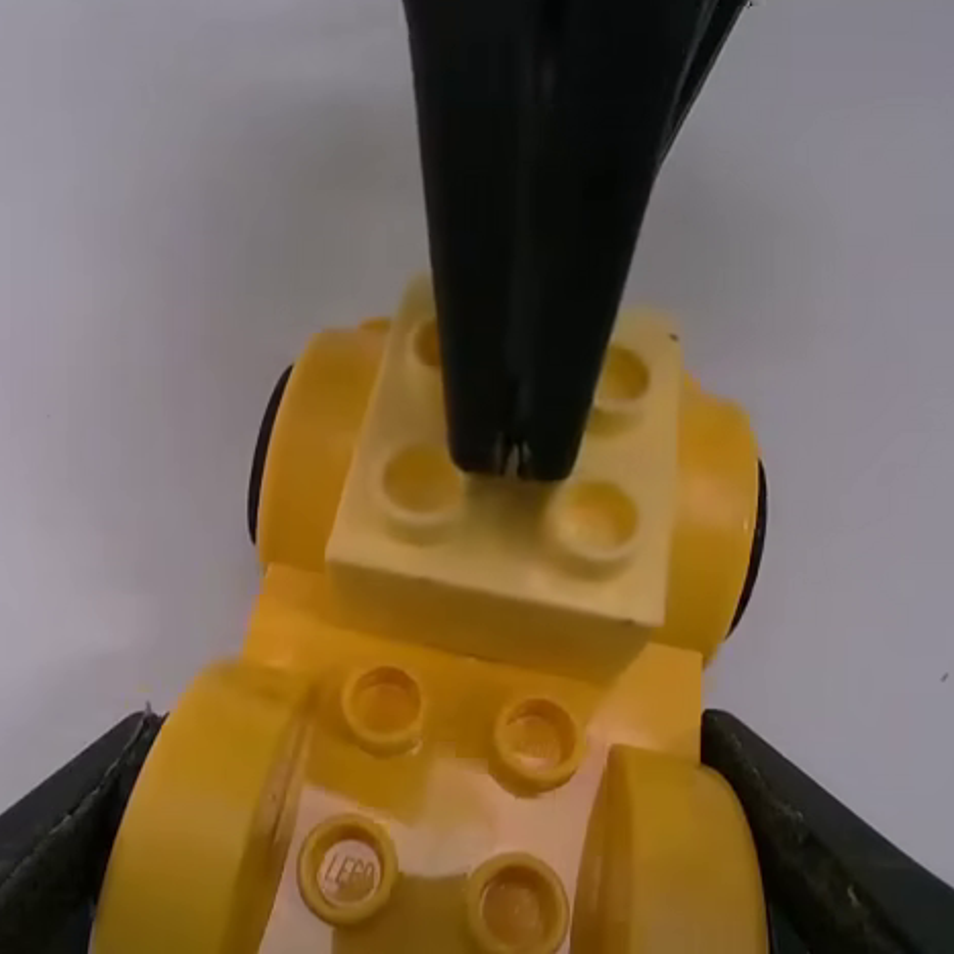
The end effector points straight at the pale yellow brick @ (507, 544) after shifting 0.3 in right and 1.4 in up.
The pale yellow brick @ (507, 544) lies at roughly 2.8 in from the camera.
